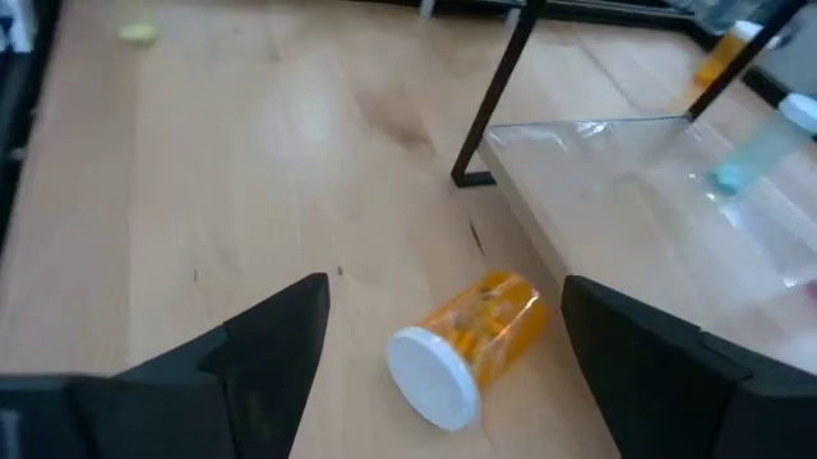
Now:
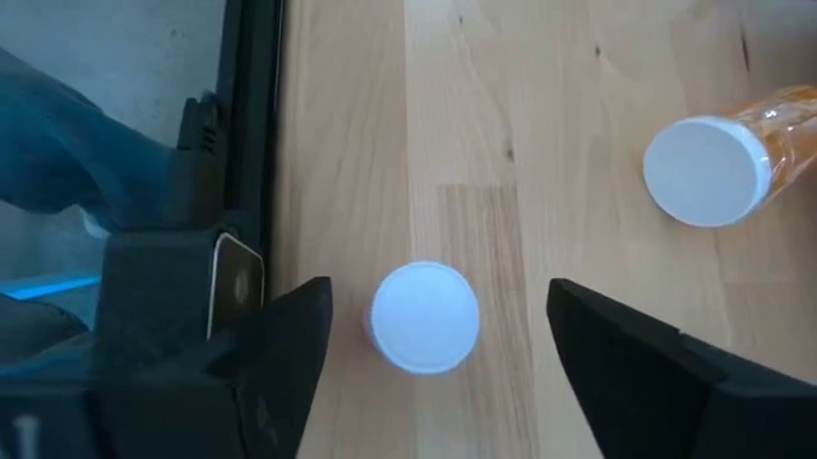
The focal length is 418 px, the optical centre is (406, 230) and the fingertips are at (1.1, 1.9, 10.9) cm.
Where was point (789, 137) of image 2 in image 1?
[478, 327]
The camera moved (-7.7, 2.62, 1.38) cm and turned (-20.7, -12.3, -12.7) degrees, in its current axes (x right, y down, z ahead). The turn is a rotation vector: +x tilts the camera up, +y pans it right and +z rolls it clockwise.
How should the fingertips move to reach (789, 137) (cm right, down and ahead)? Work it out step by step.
Match in image 1: (478, 327)
Lens distortion: small
Corrected for the turn = (478, 327) rotated by (20.7, 12.3, 12.7) degrees = (565, 200)
Parallax in x = 565 - 789 = -224 px
Pixels from centre = 565 - 406 = 159 px
Depth = (focal length * move right - pixels from centre * move ahead) / parallax = (418 * (-7.7) - 159 * 1.38) / (-224) = (-3218.6 - 219.42) / (-224) = -3438.02 / (-224) = 15.3 cm
Right of the camera ~ 14.2 cm
Down from the camera ~ -3.5 cm
Offset = (right, down, depth) - fingertips = (14.2, -3.5, 15.3) - (1.1, 1.9, 10.9) = (13.1, -5.4, 4.4) cm
If I closed now, would that point be between the fingertips? no
